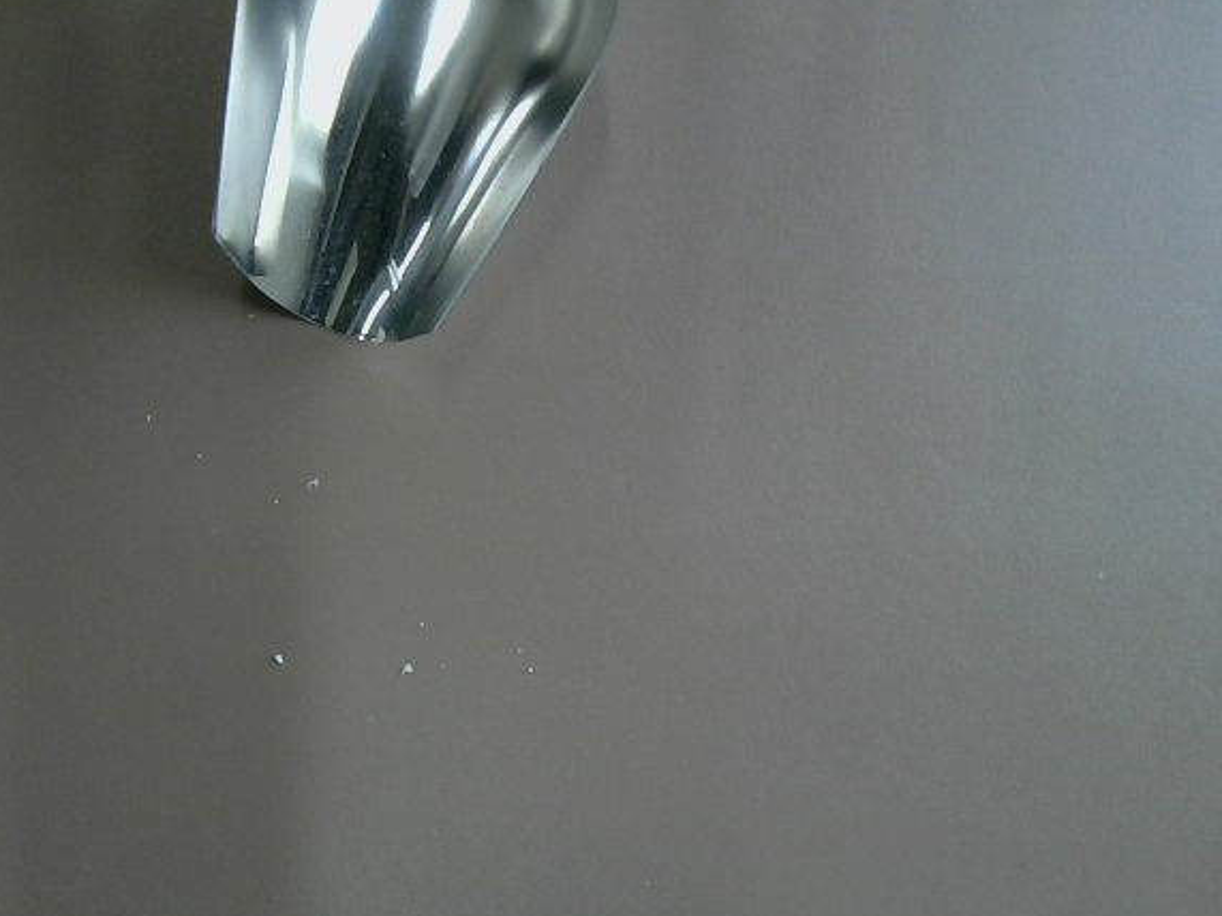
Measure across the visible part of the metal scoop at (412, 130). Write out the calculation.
Real span ≈ 8.8 cm
Opposite edges: (228, 112), (550, 145)
Span in pixels = √((550 - 228)² + (145 - 112)²) = 324 px
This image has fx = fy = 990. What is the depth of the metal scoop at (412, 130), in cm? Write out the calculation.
Distance from the camera = focal length × real span / span in pixels = 990 × 8.8 / 324 = 26.9 cm
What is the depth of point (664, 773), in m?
0.312
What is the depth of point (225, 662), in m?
0.303
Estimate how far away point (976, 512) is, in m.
0.311
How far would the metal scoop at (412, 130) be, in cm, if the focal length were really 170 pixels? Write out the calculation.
Distance from the camera = focal length × real span / span in pixels = 170 × 8.8 / 324 = 4.6 cm
